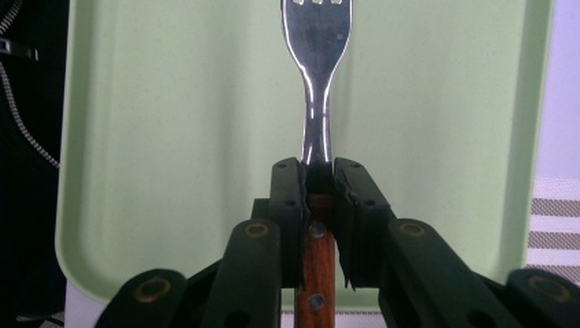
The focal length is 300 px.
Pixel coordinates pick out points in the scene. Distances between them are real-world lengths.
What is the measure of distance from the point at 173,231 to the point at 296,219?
0.12m

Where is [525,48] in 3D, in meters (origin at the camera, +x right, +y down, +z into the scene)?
(0.149, -0.073, 0.186)

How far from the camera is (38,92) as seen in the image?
0.19 m

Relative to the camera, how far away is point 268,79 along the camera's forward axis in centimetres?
17.2

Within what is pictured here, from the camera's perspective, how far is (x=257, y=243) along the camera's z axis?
6.4cm

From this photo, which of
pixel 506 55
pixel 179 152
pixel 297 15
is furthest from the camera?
pixel 506 55

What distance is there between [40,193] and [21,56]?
0.293ft

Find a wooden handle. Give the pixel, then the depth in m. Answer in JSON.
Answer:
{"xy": [315, 274], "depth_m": 0.089}

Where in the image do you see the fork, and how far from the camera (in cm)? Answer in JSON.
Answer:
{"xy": [315, 82], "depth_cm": 8.8}

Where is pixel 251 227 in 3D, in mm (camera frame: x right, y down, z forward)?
(-9, 15, 70)

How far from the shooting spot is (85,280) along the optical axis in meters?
0.15

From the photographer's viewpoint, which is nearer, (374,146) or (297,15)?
(297,15)

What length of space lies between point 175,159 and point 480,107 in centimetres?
19.0

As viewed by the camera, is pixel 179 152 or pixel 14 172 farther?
pixel 14 172

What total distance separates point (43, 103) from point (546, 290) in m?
0.26

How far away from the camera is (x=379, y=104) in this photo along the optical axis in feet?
0.59

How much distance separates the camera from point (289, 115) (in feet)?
0.57

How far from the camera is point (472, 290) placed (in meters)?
0.05

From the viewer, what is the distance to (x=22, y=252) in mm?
218
